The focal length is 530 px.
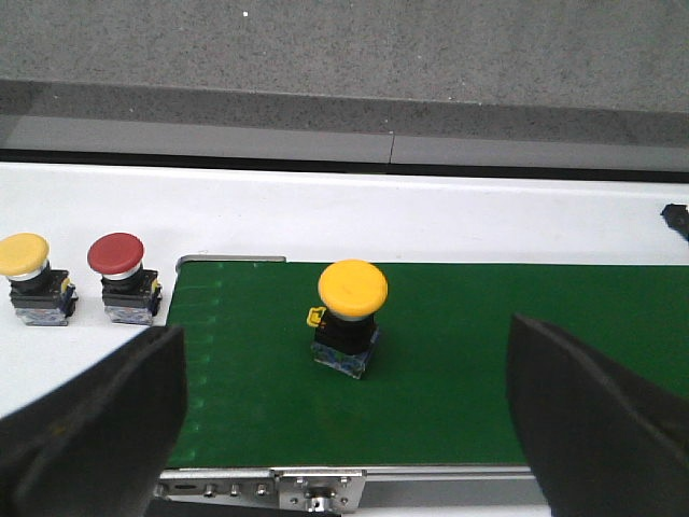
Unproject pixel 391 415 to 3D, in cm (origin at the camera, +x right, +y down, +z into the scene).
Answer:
(2.7, 10.8, 31.7)

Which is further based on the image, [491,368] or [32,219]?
[32,219]

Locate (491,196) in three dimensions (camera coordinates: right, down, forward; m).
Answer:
(0.153, -0.040, 0.555)

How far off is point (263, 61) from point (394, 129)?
14.7 cm

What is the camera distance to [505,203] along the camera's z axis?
0.548 meters

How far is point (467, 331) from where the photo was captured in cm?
36.1

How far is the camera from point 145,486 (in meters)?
0.090

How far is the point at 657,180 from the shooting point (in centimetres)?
58.8

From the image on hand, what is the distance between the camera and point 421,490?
1.091ft

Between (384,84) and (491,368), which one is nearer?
(491,368)

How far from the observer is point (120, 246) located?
15.30 inches

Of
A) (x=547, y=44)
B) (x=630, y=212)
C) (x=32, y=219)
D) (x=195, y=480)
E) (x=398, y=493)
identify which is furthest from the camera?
(x=547, y=44)

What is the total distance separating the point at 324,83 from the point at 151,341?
44.4 cm

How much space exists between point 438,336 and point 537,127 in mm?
268

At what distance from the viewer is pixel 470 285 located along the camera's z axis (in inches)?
15.21

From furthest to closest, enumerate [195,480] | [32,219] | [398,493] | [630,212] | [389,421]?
[630,212], [32,219], [398,493], [389,421], [195,480]

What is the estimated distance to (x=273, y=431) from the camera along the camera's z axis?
307 millimetres

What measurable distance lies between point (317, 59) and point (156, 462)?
49.2cm

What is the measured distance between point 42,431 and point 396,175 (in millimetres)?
519

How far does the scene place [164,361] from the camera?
0.096 m

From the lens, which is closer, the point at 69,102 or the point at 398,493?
the point at 398,493

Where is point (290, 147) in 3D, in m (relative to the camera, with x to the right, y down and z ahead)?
(-0.057, -0.091, 0.548)
